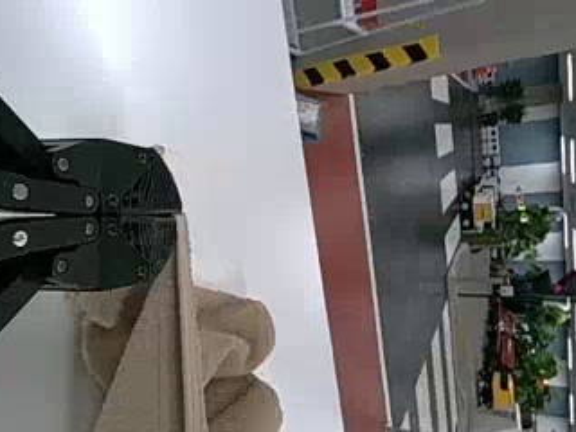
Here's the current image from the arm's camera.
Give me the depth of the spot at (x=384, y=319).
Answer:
349.3 cm.
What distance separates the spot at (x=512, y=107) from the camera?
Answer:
1187.1 cm.
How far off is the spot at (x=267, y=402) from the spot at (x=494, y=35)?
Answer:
192.2 cm.
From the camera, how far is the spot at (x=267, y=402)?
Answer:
40.6 cm.
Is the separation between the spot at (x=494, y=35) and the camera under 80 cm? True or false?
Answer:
False.
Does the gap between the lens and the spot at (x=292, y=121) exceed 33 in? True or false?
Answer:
False.
